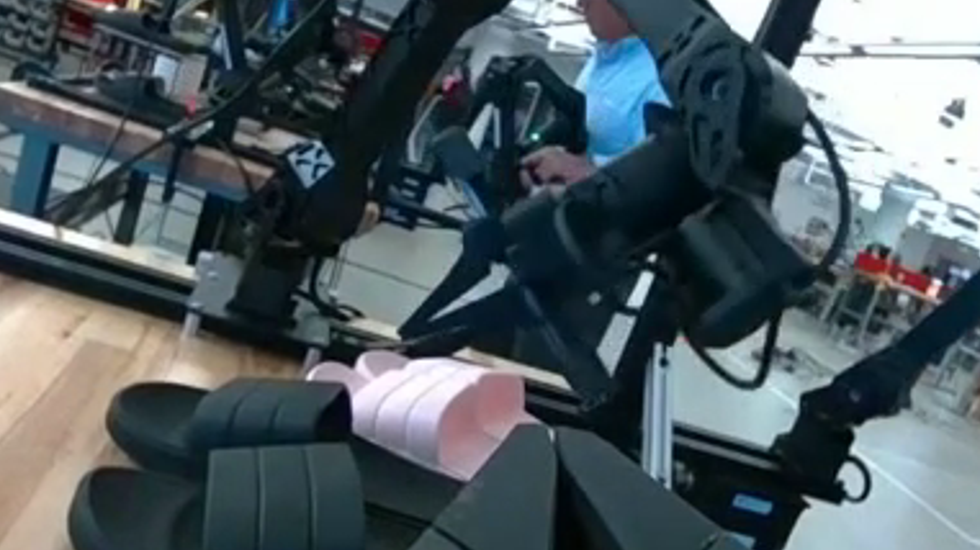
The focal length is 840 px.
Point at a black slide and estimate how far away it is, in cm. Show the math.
Pixel: (230, 548)
Edge pixels: (74, 545), (364, 532)
Apparent span = √((364 - 74)² + (545 - 532)²) = 290 px
Actual span ≈ 13.9 cm
Depth = focal length · actual span / apparent span = 840 · 13.9 / 290 = 40.3 cm
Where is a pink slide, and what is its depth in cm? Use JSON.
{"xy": [435, 404], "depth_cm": 60.2}
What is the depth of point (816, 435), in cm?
93.0
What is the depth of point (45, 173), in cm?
164.3
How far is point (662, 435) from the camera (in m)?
0.81
